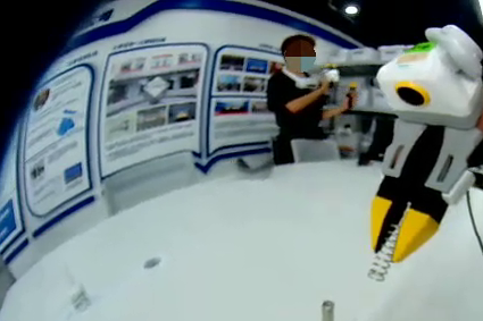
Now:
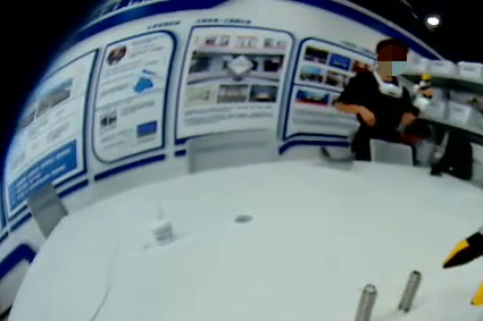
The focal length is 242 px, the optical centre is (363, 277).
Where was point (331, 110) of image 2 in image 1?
[251, 117]
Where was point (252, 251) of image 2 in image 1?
[159, 303]
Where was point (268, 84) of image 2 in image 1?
[186, 101]
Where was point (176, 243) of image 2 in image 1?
[94, 306]
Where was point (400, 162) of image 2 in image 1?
[325, 159]
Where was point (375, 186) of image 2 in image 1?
[295, 190]
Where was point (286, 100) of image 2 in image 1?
[206, 115]
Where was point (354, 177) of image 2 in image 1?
[273, 185]
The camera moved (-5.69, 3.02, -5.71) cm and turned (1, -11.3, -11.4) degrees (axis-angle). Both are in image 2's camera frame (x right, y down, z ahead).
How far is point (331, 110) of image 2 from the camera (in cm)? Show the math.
Same point in image 1: (251, 117)
Lens distortion: too large to triangulate
Depth ≈ 202.4 cm
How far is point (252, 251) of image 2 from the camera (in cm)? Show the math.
Same point in image 1: (159, 303)
Lens distortion: too large to triangulate
Depth ≈ 35.3 cm
